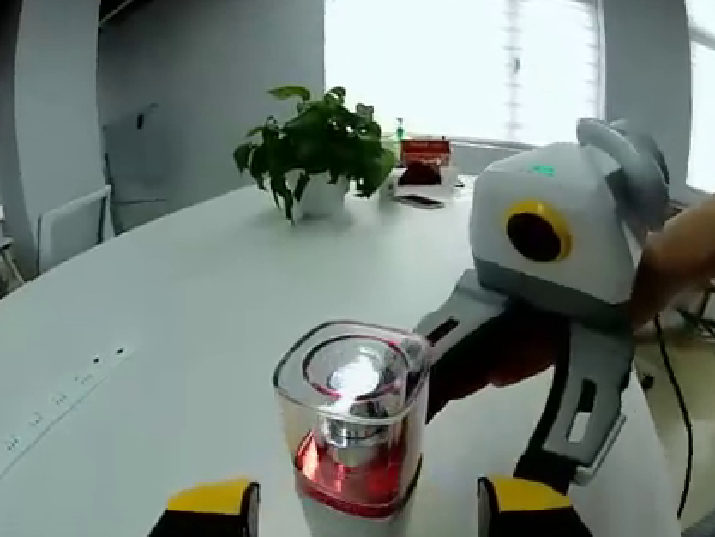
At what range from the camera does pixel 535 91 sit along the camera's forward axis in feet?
6.134

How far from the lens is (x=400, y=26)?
1969 millimetres

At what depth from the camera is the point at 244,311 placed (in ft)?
1.517

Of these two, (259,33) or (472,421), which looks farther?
(259,33)

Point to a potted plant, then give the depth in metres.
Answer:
[318, 150], 0.758 metres

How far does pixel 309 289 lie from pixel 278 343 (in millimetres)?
141

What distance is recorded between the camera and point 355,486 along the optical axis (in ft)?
0.303

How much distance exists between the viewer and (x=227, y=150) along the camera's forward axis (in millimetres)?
2548

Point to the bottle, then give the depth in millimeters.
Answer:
[352,452], 89 millimeters

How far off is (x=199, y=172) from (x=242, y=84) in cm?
78.7

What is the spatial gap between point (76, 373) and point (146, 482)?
0.218 meters

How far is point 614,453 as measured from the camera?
219 mm

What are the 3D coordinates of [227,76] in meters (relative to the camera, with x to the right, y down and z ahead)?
(-0.971, -1.469, 2.332)

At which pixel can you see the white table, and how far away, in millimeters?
[139, 404], 293 millimeters

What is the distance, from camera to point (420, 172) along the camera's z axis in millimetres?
1394

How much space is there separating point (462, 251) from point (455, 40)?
1.930 metres

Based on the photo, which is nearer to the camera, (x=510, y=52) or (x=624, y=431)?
(x=624, y=431)

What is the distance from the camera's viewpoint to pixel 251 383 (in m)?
0.331

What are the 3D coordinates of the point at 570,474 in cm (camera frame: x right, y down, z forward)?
(7.8, 7.2, 9.9)

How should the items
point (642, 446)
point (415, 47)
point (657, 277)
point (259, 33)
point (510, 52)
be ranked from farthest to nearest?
1. point (259, 33)
2. point (415, 47)
3. point (510, 52)
4. point (642, 446)
5. point (657, 277)
